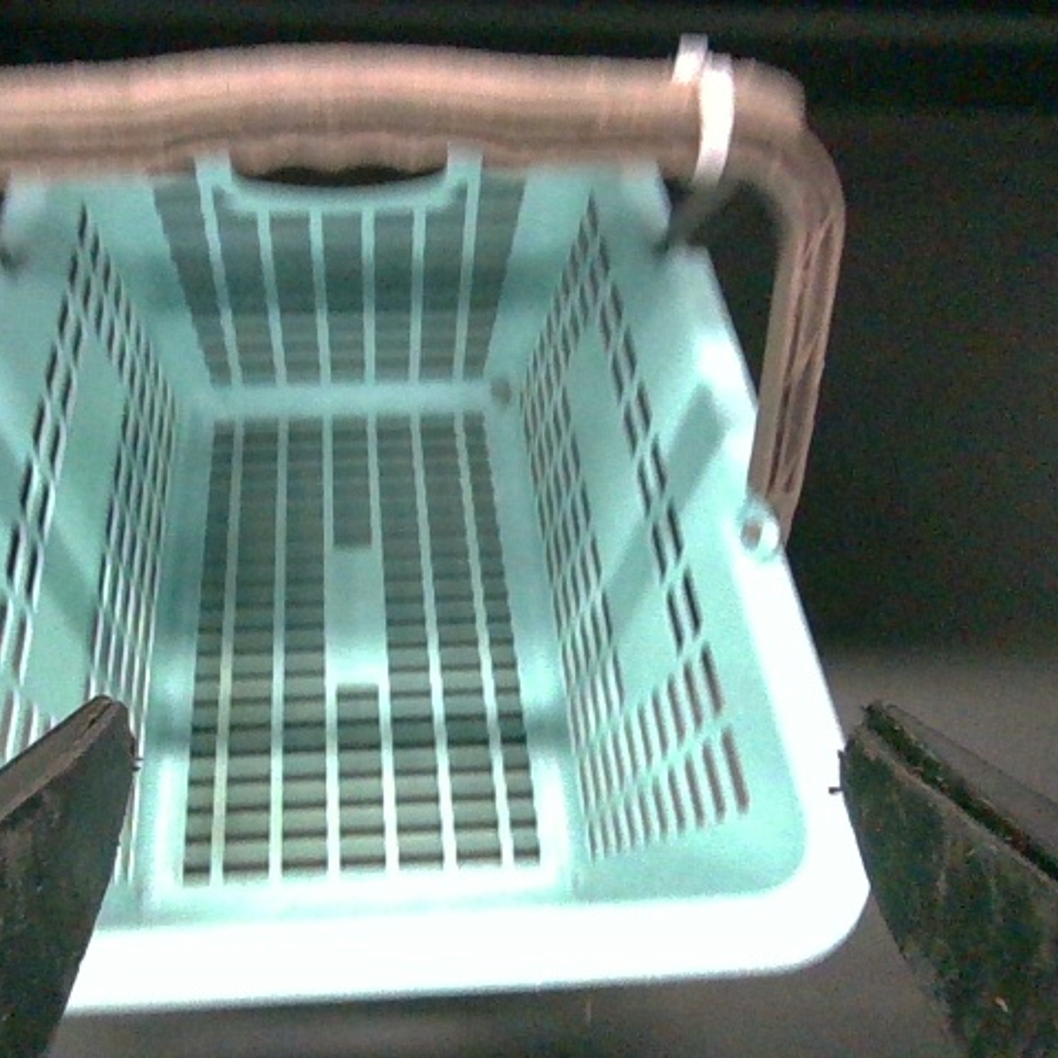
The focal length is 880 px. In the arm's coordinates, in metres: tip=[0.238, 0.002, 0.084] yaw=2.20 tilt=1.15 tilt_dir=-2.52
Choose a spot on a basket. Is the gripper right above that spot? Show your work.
Basket: at (358, 574)
Going straight down, the gripper lands at: (407, 964)
Offset right in the picture ≈ -0.019 m
Offset up in the picture ≈ 0.225 m
Picture right, in the arm's axes = (cos(yaw), sin(yaw)) = (cos(2.20), sin(2.20)) = (-0.589, 0.808)
Picture up, in the arm's axes = (-sin(yaw), cos(yaw)) = (-0.808, -0.589)
Move = offset right × picture right + offset up × picture up = -0.019 × (-0.589, 0.808) + 0.225 × (-0.808, -0.589) = (-0.171, -0.148) m
New position = tip + move = (0.238, 0.002) + (-0.171, -0.148) = (0.067, -0.146) m
Distance to move = √((-0.171)² + (-0.148)²) = 0.226 m
Lined up (within 0.02 m)? 0.226 ≥ 0.02, so no
